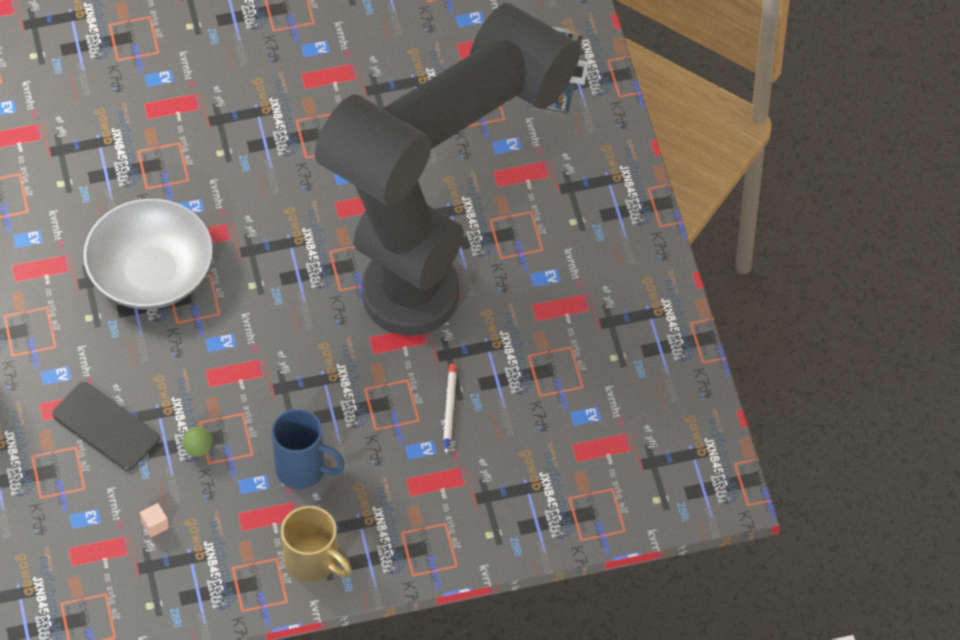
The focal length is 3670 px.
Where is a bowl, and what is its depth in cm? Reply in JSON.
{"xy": [148, 253], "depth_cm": 541.4}
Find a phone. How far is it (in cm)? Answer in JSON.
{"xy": [106, 426], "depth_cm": 525.2}
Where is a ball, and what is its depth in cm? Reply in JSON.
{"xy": [197, 441], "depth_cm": 520.2}
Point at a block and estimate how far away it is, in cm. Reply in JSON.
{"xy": [154, 520], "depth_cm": 514.8}
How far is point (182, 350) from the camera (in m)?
5.330
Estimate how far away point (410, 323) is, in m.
5.314
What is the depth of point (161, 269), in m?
5.399
